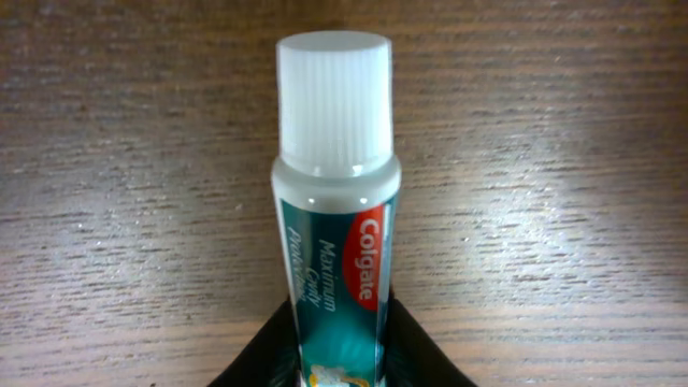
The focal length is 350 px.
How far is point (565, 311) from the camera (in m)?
0.100
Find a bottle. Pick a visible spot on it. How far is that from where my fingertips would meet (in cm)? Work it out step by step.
Where the fingertips would meet: pixel (342, 318), depth ≈ 9.5 cm
Bottle: pixel (335, 168), depth ≈ 5.8 cm
Forward = object depth - fingertip depth = 5.8 - 9.5 = -3.7 cm
Right of the fingertips ≈ -0.1 cm
Down from the fingertips ≈ -3.8 cm
Straight-line distance = sqrt(forward^2 + right^2 + down^2) = sqrt((-3.7)^2 + (-0.1)^2 + (-3.8)^2) = 5.3 cm
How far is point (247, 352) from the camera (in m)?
0.065
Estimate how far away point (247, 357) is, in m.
0.063
